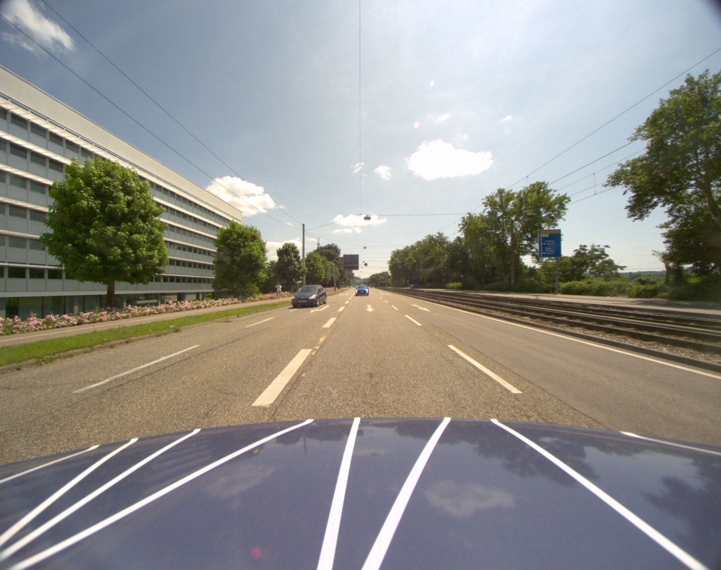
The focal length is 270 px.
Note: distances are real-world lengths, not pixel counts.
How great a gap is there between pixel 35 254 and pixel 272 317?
123 ft

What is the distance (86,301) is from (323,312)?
1725 inches

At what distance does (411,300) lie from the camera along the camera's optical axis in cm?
2454

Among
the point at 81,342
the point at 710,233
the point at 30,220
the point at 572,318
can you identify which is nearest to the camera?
the point at 81,342

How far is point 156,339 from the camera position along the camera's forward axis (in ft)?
28.6

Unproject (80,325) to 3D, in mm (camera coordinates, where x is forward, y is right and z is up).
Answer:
(11125, -11851, -1725)

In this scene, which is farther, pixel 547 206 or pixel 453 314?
pixel 547 206

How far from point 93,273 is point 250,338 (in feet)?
32.4

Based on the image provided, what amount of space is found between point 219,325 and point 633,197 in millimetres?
28858

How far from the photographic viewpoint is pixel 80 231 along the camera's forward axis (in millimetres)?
12559

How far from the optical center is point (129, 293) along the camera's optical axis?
43.2 m

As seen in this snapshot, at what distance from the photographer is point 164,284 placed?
50.6 m

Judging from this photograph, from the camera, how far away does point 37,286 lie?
3096 cm

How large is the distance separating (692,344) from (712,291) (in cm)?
2007

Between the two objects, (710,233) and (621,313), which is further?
(710,233)

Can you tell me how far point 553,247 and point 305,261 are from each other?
113 feet

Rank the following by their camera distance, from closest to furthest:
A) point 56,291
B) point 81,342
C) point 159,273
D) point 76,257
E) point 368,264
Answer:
point 81,342
point 76,257
point 159,273
point 56,291
point 368,264

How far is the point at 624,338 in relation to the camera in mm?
7195

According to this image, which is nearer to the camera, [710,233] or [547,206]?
[710,233]

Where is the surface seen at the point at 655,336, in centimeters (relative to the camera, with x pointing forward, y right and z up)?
(783, 856, -149)

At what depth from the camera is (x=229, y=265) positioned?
23691mm

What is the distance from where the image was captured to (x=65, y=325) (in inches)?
423

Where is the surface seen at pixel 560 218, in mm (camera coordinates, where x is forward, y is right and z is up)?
(40701, 30231, 9987)
